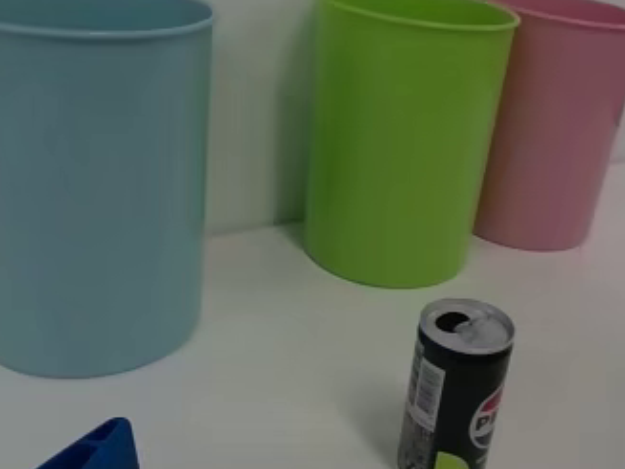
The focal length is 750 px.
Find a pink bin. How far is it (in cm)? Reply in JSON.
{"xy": [568, 79], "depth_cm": 65.5}
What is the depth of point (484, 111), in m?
0.594
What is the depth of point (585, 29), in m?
0.634
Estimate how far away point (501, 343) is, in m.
0.397
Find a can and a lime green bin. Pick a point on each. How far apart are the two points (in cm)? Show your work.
Can: pixel (459, 368), depth ≈ 39.0 cm
Lime green bin: pixel (406, 110), depth ≈ 56.2 cm
Offset in the image plane ≈ 16.3 cm
Depth offset = 56.2 - 39.0 = 17.2 cm
Total distance = sqrt(offset in the image plane^2 + depth offset^2) = sqrt(16.3^2 + 17.2^2) = 23.7 cm
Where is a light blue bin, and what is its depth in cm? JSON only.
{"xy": [86, 138], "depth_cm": 40.9}
